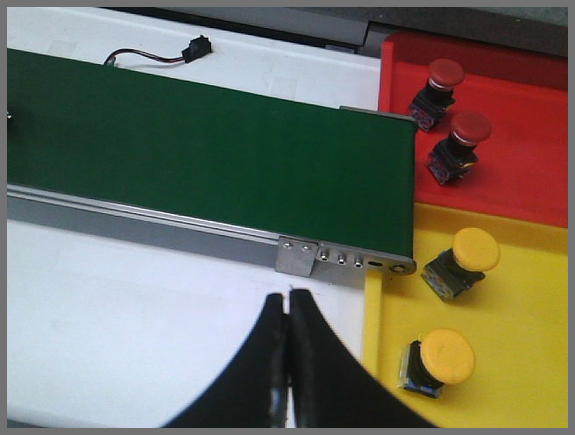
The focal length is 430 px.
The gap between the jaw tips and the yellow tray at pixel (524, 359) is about 34.8 cm.
